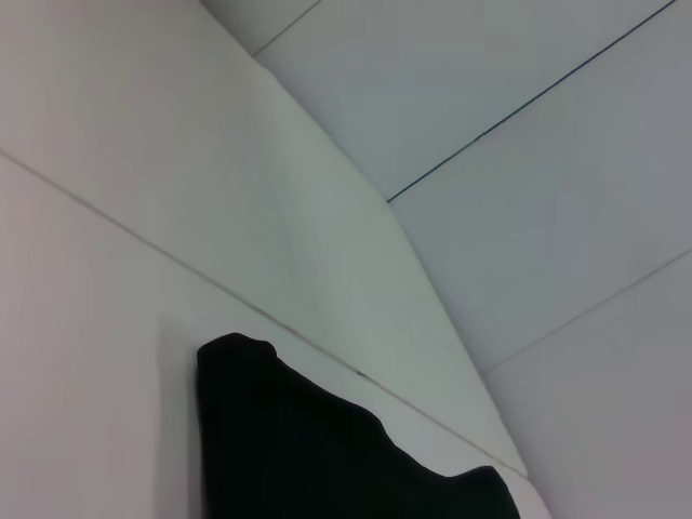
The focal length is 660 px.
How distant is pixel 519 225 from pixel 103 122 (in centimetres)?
74.8

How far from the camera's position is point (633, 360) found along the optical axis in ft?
2.858

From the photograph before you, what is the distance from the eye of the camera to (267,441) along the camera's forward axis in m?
0.337

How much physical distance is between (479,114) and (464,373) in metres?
0.446

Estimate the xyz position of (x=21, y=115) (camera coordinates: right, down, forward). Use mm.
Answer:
(-162, -76, 340)

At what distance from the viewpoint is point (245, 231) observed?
1.689ft

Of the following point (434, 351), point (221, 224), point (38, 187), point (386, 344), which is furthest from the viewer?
point (434, 351)

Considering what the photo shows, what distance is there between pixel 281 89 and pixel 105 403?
78.3cm

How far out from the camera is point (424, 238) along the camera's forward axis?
3.635 ft

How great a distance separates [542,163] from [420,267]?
251mm

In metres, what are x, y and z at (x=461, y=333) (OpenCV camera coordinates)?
(0.188, 0.108, 1.011)

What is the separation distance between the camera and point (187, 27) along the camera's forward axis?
731 millimetres

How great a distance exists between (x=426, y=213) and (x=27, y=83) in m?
0.822

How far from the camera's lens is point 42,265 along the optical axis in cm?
28.5

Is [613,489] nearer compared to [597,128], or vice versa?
[613,489]

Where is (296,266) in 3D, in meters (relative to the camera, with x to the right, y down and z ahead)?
(-0.036, 0.003, 0.569)

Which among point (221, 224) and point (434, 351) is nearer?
point (221, 224)

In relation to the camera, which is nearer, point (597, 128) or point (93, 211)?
point (93, 211)

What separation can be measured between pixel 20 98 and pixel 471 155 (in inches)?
34.08

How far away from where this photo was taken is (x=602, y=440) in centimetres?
85.1

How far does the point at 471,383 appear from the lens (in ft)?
2.915

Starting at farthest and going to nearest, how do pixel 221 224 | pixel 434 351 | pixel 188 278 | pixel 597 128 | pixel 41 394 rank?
pixel 597 128
pixel 434 351
pixel 221 224
pixel 188 278
pixel 41 394

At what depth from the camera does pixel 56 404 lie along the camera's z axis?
0.805 feet
